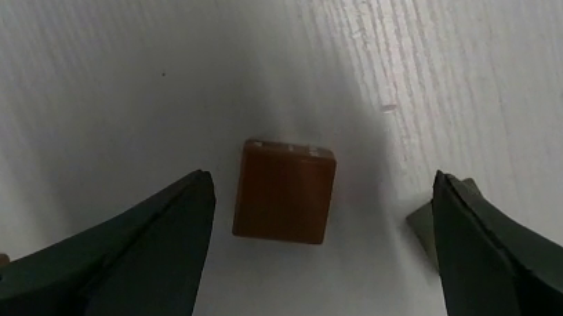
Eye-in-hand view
Is the brown block seen at <284, 188> on the left or right of the gripper as seen in the photo?
Left.
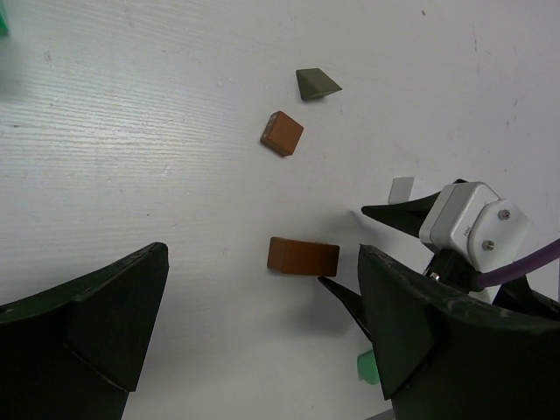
Is the brown block seen at <290, 257> on the left or right of the gripper as seen in the photo?
Right.
